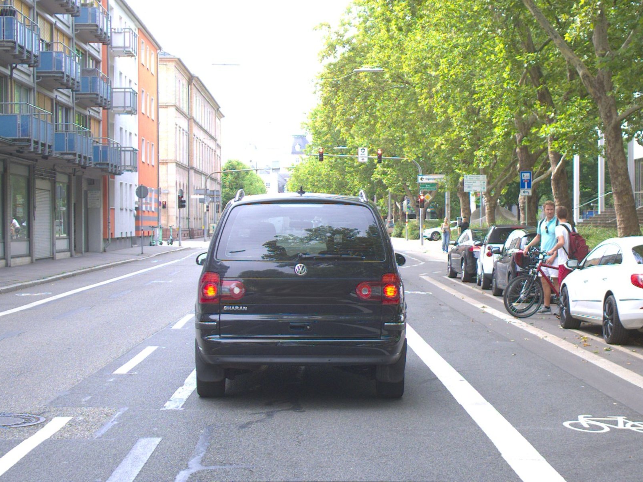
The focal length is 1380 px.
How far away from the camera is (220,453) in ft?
29.5

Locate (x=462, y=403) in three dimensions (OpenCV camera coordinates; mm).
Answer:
(1174, 1349, 11489)

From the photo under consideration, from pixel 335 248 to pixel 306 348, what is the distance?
0.80 m

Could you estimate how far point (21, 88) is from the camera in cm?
4350

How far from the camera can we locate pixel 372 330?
416 inches

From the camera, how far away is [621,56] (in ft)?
122

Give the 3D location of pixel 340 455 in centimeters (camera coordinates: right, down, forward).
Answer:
(12, 139, 895)

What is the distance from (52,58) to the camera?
142 feet

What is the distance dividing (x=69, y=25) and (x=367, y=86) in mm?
21836

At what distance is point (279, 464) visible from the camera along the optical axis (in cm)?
856

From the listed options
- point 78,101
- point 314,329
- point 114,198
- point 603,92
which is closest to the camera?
point 314,329

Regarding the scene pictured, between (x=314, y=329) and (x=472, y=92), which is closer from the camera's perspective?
(x=314, y=329)

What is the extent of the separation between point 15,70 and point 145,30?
3155 cm

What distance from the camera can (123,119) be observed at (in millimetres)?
66173

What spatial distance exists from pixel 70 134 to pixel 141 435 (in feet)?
128

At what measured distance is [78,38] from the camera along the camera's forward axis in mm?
54360

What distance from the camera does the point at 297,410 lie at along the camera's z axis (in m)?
10.9

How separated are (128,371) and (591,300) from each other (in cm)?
834

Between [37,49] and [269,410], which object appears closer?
[269,410]

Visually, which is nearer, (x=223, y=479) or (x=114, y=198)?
(x=223, y=479)

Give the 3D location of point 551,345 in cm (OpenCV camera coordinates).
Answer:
(294, 132, 1758)

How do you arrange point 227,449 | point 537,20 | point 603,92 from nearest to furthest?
point 227,449 → point 603,92 → point 537,20

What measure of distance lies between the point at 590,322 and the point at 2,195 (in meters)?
27.1
